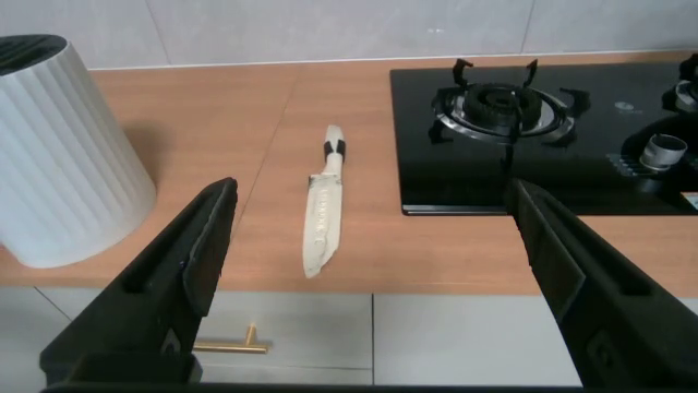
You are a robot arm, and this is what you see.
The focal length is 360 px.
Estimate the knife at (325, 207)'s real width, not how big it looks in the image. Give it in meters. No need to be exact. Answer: 0.04 meters
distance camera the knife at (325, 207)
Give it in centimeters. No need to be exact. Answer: 41 centimeters
